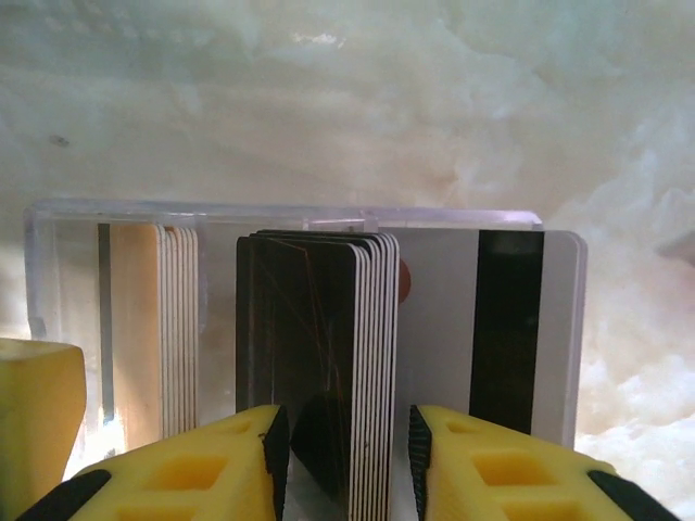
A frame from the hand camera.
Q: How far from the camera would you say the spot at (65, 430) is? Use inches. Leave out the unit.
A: 3.1
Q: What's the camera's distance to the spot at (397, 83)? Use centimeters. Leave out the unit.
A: 14.1
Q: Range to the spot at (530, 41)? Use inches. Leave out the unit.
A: 5.9
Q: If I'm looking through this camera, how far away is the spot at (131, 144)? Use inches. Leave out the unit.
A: 4.9
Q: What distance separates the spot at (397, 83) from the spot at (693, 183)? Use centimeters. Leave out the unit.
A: 12.8
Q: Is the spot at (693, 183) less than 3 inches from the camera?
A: No.
